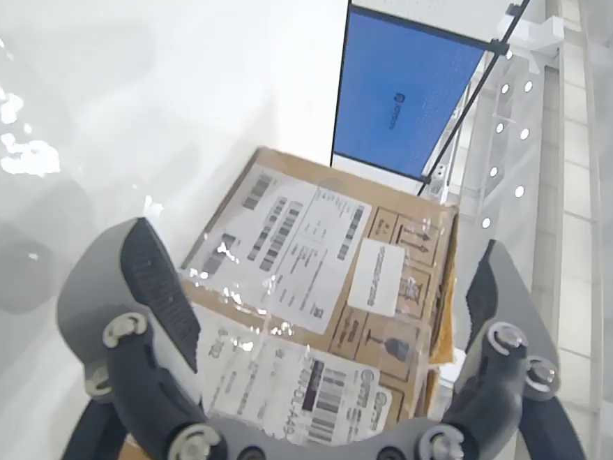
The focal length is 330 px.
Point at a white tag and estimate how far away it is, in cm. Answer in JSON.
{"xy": [379, 266], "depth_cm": 22.3}
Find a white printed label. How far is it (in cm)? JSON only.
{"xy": [279, 250], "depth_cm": 22.3}
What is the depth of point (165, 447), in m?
0.063
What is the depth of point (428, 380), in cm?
20.0
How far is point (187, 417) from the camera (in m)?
0.068
